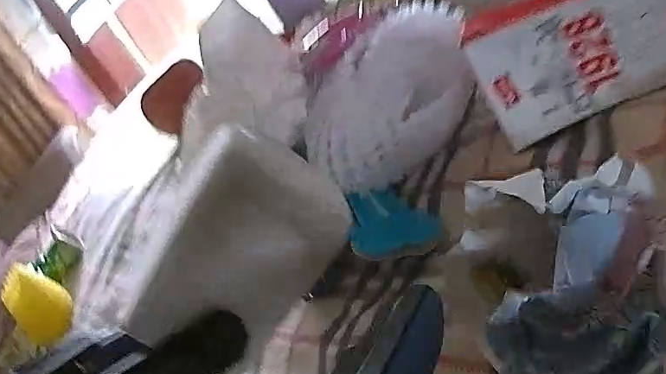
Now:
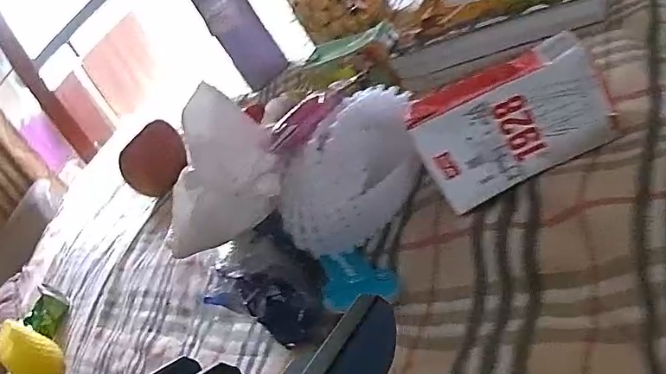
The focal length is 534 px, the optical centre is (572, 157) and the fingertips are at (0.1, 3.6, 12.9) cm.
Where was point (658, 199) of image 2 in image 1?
out of view
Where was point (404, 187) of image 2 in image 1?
[452, 117]
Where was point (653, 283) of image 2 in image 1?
out of view
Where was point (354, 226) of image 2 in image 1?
[391, 158]
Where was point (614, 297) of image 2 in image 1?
out of view
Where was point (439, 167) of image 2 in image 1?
[497, 92]
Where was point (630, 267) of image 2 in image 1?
out of view
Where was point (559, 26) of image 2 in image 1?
out of view
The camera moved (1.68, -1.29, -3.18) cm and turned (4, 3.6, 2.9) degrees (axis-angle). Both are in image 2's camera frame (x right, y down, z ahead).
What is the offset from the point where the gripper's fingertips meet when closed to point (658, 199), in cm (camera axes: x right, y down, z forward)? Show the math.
Match in image 1: out of view, so can't triangulate
Estimated depth: about 19.5 cm
Right of the camera = (x - centre x) * depth / focal length = (658 - 572) * 19.5 / 534 = 3.1 cm
Down from the camera = (y - centre y) * depth / focal length = (199 - 157) * 19.5 / 534 = 1.5 cm
From the fingertips = (right, down, depth) - fingertips = (3.1, 1.5, 19.5) - (0.1, 3.6, 12.9) = (3.0, -2.1, 6.6) cm
Would the fingertips close on that exact spot? no
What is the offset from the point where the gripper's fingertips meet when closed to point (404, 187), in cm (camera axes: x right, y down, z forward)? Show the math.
Match in image 1: (452, 117)
Lens distortion: too large to triangulate
Estimated depth: about 23.9 cm
Right of the camera: about -7.8 cm
Down from the camera: about 1.4 cm
From the fingertips = (right, down, depth) - fingertips = (-7.8, 1.4, 23.9) - (0.1, 3.6, 12.9) = (-7.9, -2.2, 11.0) cm
Would the fingertips close on that exact spot? no
